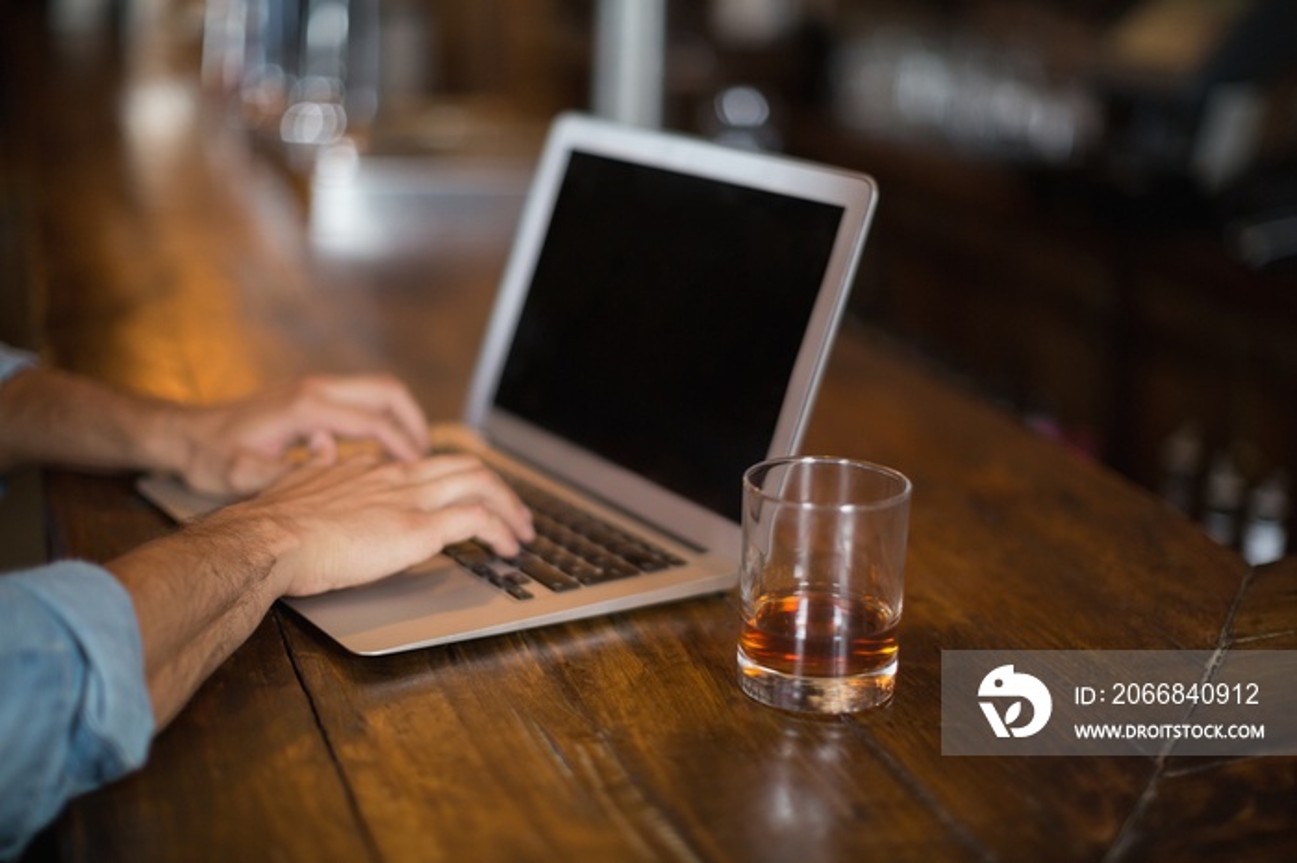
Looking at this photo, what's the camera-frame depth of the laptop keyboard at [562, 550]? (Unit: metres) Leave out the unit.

1.129

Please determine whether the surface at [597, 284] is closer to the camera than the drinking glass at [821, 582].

No.

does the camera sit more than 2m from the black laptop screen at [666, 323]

No.

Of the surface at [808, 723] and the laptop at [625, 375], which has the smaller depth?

surface at [808, 723]

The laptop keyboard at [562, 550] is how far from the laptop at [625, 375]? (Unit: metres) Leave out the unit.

0.124

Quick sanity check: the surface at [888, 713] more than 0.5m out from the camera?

Yes.

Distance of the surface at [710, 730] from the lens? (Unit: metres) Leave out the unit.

0.973

